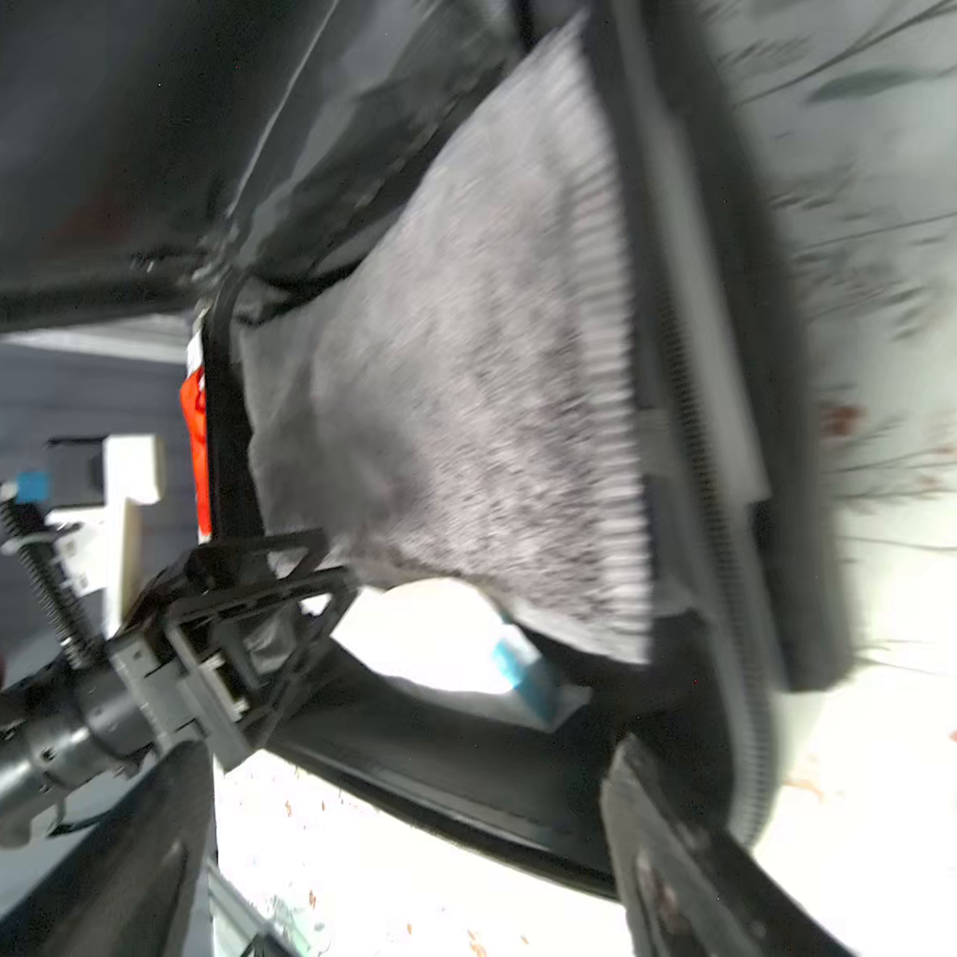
I need the offset from my fingertips to the grey towel located at (467, 397) along my own left/right, up/down and forward/back axes. Measure in cm. -> right by 2.9, up by 0.3, forward by 17.2
